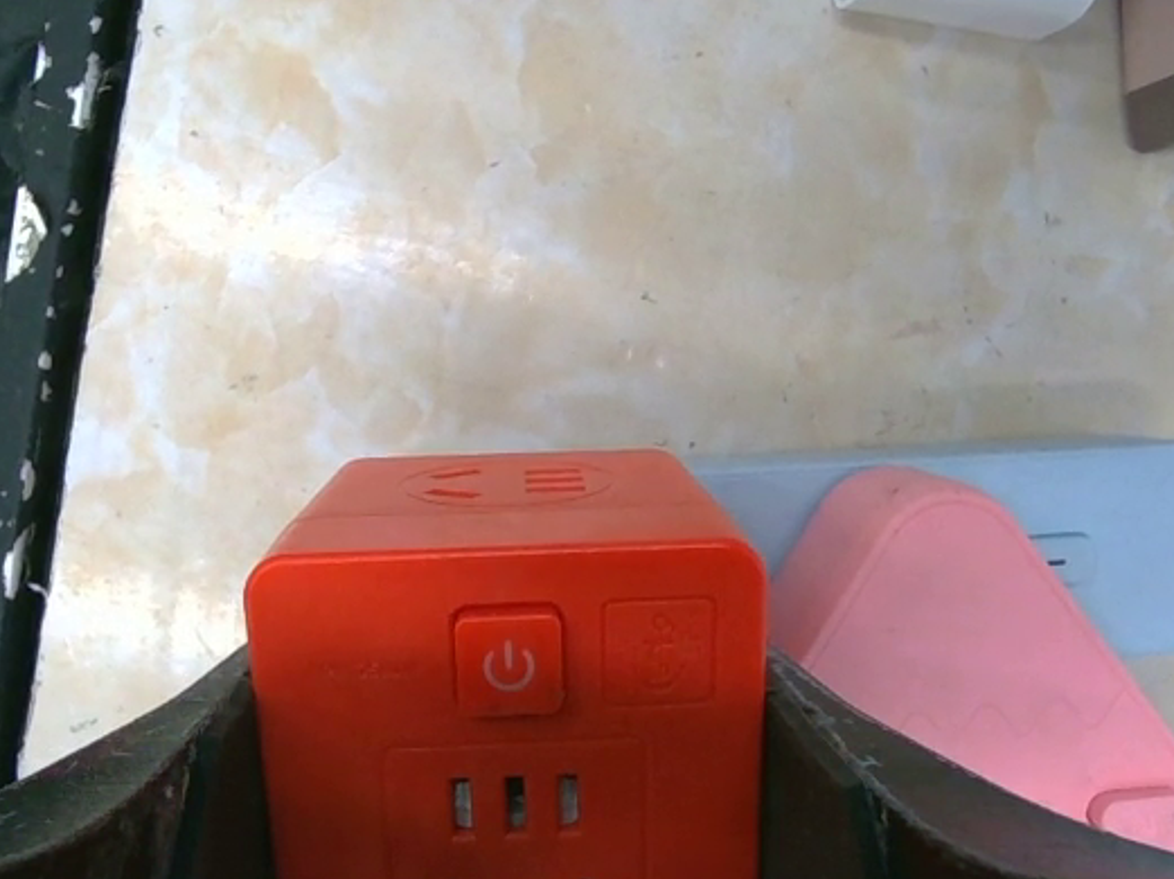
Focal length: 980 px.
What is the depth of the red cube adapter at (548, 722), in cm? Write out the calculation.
Real span ~ 5.7 cm
Endpoints: (261, 735), (761, 713)
Span in the image = sqrt((761 - 261)**2 + (735 - 713)**2) = 500 px
Distance = focal length * real span / span in the image = 980 * 5.7 / 500 = 11.2 cm
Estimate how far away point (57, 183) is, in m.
0.18
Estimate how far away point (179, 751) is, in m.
0.10
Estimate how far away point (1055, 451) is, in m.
0.19
